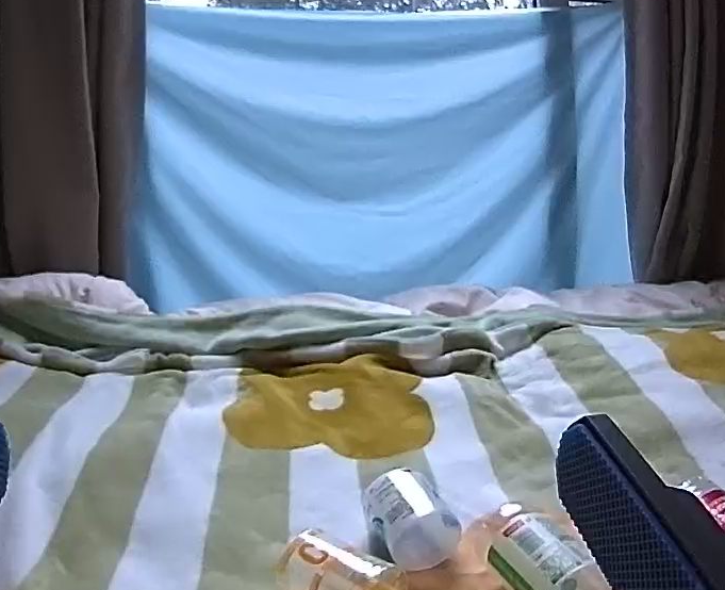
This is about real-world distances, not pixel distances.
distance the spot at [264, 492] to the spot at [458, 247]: 885 millimeters
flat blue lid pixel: not found
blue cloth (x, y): [373, 150]
